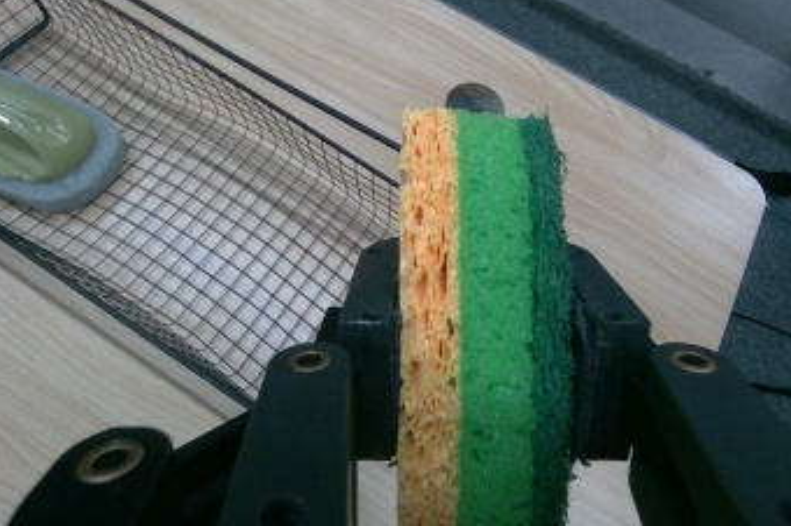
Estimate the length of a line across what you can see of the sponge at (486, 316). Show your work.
Physical size ≈ 2.5 cm
Edges: (403, 316), (568, 316)
Size in pixels = 568 - 403 = 165 px
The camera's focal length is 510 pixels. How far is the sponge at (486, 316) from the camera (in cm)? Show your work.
Distance = focal length · physical size / size in pixels = 510 · 2.5 / 165 = 7.7 cm
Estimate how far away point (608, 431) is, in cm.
7.7
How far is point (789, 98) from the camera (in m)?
1.30
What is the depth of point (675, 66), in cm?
130.7
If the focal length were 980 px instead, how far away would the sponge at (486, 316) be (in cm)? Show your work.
Distance = focal length · physical size / size in pixels = 980 · 2.5 / 165 = 14.8 cm
